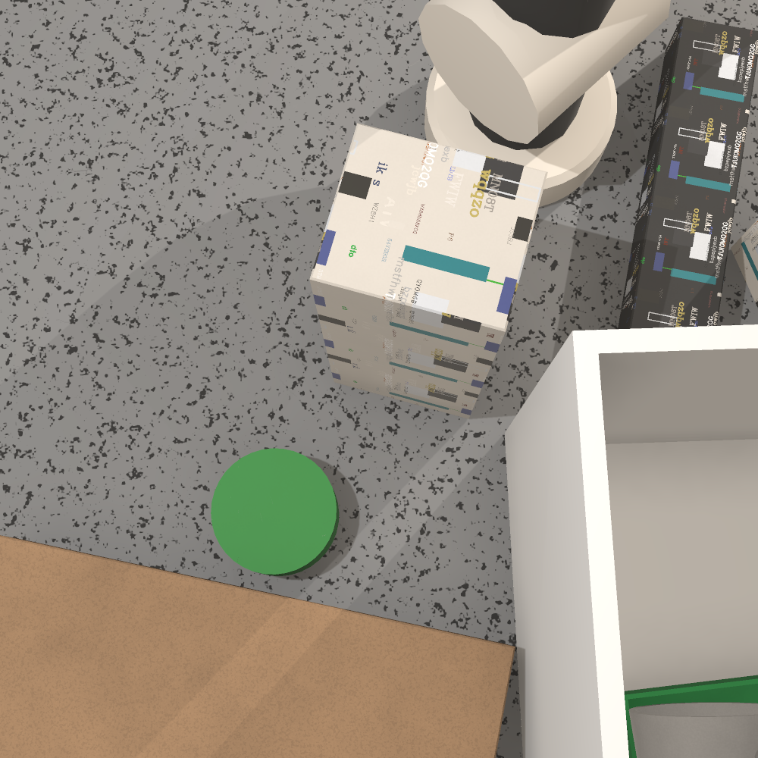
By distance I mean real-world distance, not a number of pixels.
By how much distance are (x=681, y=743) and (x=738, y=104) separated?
1.077 feet

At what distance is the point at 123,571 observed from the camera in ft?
1.721

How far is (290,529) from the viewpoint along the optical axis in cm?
54.7

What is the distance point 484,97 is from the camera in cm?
51.4

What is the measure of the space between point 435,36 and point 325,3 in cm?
15.5

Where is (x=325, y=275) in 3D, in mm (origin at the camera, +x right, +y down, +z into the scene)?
(-20, -38, 407)

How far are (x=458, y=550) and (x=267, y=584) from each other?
0.333 ft

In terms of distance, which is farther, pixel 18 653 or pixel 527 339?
pixel 527 339

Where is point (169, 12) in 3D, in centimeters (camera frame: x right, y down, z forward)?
(-12.2, -21.4, 63.8)

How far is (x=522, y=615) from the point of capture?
1.751 feet

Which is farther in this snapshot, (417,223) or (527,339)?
(527,339)

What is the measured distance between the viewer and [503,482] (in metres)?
0.580

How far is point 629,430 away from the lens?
1.767 feet

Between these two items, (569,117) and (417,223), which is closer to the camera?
(417,223)

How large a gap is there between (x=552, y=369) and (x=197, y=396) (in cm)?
24.1

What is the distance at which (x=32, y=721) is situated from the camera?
511 millimetres

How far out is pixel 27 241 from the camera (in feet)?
2.002
